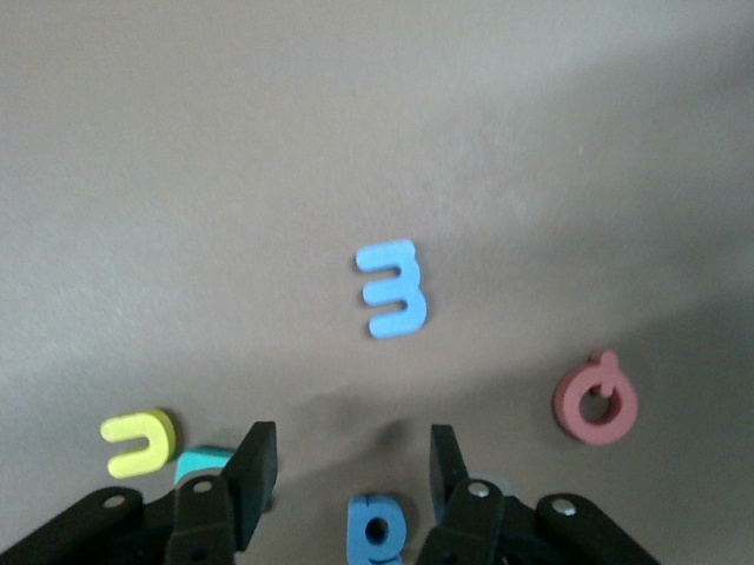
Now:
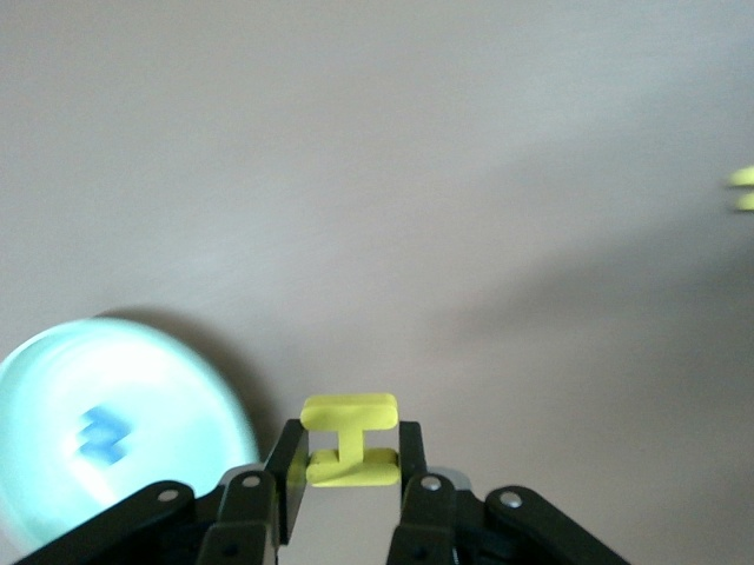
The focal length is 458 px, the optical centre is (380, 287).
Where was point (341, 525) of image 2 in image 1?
out of view
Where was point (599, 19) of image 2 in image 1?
out of view
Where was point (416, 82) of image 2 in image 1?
out of view
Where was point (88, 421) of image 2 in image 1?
out of view
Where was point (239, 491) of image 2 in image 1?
on the gripper
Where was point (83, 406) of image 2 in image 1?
out of view
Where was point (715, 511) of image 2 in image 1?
out of view
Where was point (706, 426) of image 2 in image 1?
out of view
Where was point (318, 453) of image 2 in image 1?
moved
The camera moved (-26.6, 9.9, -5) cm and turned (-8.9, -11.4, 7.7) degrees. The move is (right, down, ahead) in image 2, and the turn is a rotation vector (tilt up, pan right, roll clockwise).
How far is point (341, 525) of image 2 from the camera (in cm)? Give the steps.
In image 1: out of view, so can't triangulate
Estimated depth ≈ 32.0 cm
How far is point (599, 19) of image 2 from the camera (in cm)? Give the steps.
In image 1: out of view, so can't triangulate
Estimated depth ≈ 25.1 cm
